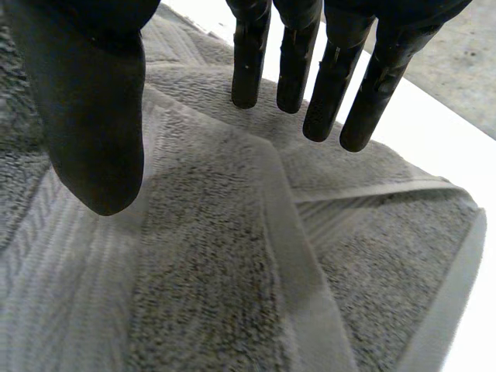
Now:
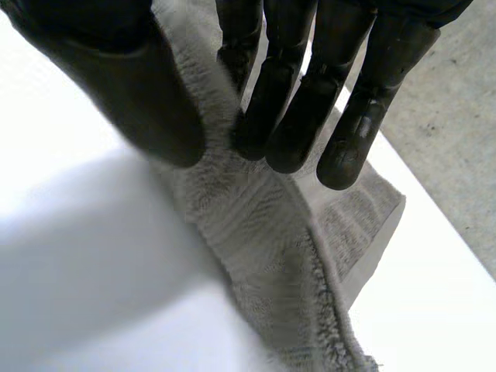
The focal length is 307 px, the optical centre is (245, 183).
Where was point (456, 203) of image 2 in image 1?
out of view
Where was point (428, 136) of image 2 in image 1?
[470, 65]
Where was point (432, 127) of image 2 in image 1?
[472, 53]
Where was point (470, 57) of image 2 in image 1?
out of view
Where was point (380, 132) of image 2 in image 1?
[406, 79]
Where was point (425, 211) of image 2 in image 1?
[486, 155]
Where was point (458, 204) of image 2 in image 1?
out of view
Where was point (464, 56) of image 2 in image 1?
out of view
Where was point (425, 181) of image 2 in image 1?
[479, 122]
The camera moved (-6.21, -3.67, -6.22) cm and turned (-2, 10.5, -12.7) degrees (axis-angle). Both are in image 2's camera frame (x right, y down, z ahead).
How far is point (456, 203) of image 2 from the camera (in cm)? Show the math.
Match in image 1: out of view, so can't triangulate
Depth ≈ 56.2 cm
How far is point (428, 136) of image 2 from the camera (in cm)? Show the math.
Match in image 1: (470, 65)
Lens distortion: small
Corrected for the turn = (470, 65) rotated by (2, -10.5, 12.7) degrees = (414, 108)
Shift in y = 108 - 136 = -28 px
Pixels from centre = 108 - 183 = -75 px
Depth = (focal length · move down - pixels from centre · move ahead) / shift = (307 · (-3.67) - (-75) · (-6.22)) / (-28) = (-1126.69 - 466.5) / (-28) = -1593.19 / (-28) = 56.9 cm
